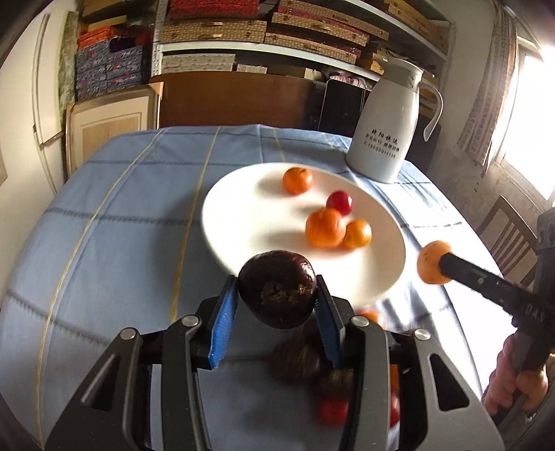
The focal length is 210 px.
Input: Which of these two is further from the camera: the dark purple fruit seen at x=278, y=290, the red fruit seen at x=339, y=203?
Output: the red fruit
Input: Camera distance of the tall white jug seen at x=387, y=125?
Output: 0.371 m
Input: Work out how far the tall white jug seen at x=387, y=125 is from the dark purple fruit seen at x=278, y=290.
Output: 0.437 m
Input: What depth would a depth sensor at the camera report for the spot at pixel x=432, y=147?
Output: 1.146 m
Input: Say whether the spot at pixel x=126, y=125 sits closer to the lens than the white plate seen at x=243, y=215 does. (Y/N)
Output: N
